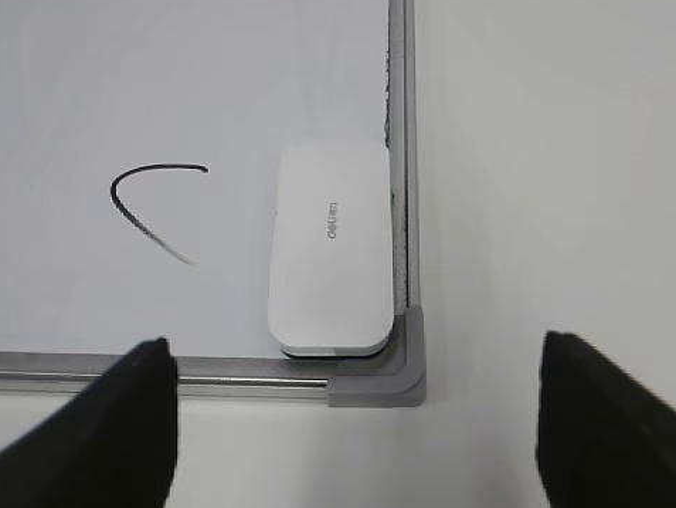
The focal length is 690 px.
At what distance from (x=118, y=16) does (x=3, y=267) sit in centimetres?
21.7

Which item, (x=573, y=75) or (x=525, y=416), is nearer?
(x=525, y=416)

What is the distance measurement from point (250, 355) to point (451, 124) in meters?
0.20

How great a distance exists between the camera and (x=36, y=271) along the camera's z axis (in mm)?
390

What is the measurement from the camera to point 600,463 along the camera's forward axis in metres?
0.09

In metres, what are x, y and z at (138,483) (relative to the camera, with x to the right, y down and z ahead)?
(-0.029, 0.033, 0.103)

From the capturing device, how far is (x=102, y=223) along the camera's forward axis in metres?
0.41

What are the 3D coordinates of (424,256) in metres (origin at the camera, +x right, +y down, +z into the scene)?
(0.049, 0.001, 0.390)

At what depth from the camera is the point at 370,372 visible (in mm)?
340

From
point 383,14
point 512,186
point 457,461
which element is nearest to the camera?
point 457,461

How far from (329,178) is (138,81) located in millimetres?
169

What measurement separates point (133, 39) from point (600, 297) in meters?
0.36

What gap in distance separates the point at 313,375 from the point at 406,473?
0.06 meters

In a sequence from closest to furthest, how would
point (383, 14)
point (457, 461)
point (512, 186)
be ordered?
point (457, 461) < point (512, 186) < point (383, 14)

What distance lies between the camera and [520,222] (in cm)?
40.0

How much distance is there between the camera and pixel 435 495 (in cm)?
32.0

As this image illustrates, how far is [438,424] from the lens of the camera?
337mm

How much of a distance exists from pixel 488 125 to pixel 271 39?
0.17 metres

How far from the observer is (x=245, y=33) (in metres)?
0.49

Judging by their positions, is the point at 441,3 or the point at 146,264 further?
the point at 441,3

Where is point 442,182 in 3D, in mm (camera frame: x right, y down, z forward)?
(64, -43, 419)

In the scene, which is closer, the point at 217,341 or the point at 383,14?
the point at 217,341

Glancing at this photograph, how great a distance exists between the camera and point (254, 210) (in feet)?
1.33
